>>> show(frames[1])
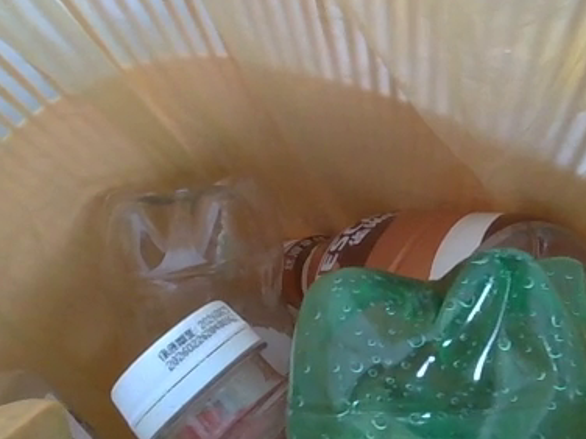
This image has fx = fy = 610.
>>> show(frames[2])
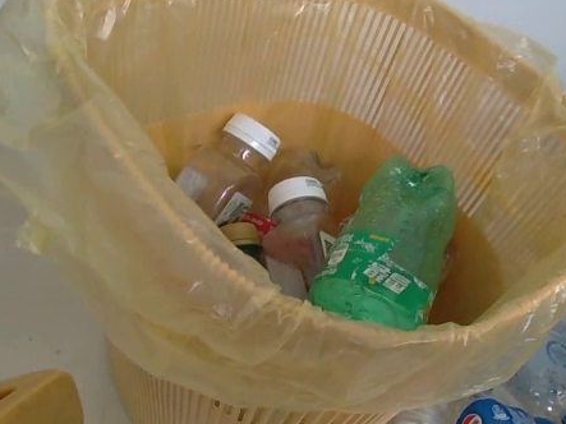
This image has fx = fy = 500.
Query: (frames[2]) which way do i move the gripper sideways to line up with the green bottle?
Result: right
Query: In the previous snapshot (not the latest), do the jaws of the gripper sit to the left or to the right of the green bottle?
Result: left
